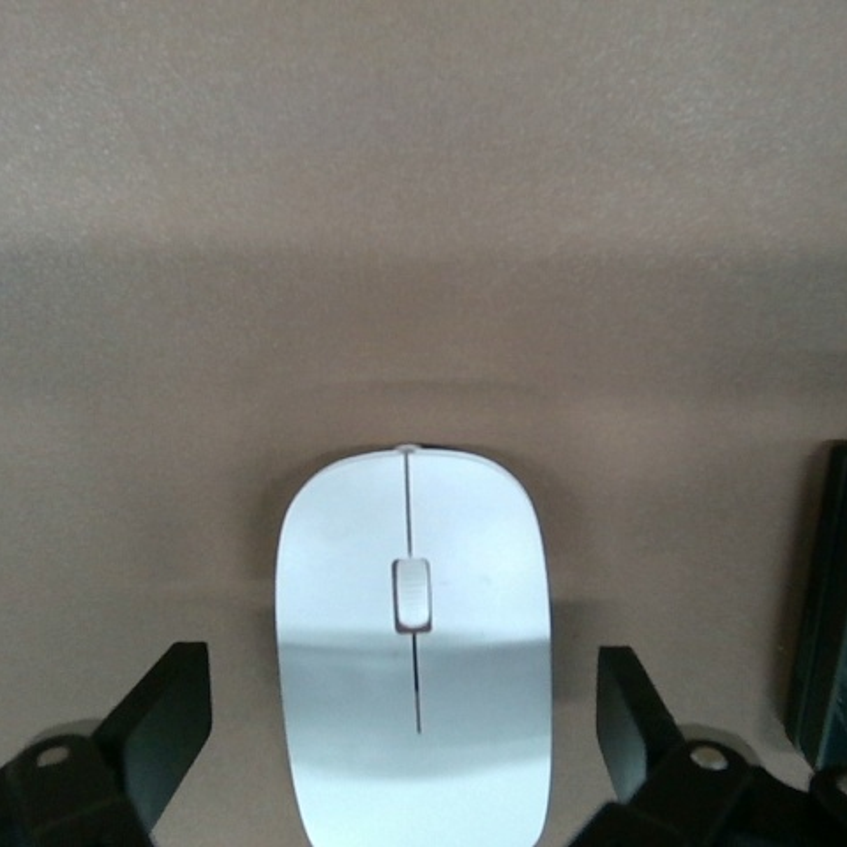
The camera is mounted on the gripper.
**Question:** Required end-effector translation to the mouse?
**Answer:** 0.4 cm right, 3.1 cm up, 2.5 cm back

